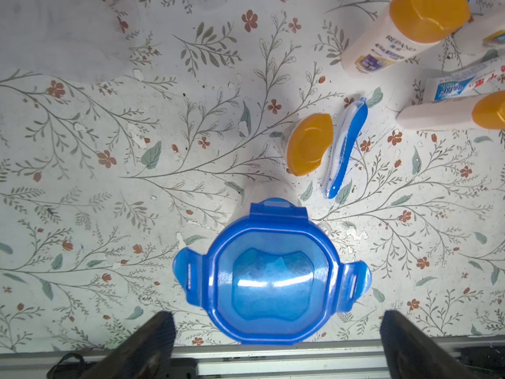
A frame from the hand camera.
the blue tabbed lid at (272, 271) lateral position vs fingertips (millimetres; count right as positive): -7
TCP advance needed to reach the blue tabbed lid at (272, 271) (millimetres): 31
